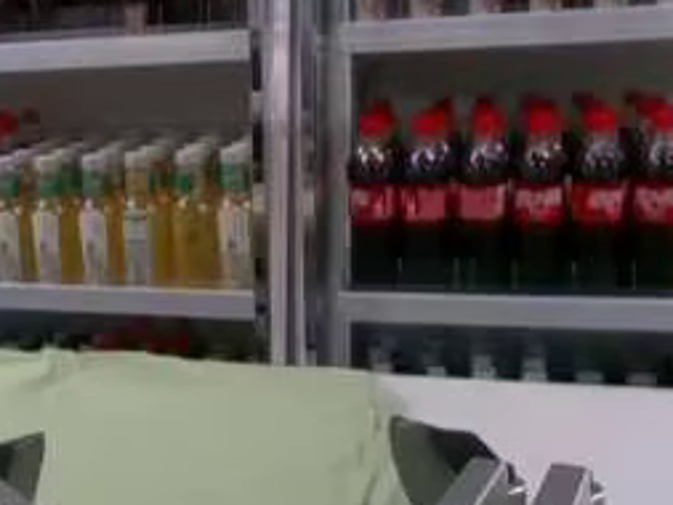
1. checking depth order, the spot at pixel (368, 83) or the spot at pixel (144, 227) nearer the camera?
spot at pixel (144, 227)
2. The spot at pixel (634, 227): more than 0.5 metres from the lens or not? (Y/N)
Y
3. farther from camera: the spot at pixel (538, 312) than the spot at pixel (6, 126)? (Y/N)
N
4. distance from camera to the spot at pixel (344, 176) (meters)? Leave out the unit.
1.22
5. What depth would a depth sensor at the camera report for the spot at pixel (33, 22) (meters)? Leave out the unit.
1.26
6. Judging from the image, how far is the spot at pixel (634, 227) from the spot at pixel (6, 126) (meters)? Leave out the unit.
0.94
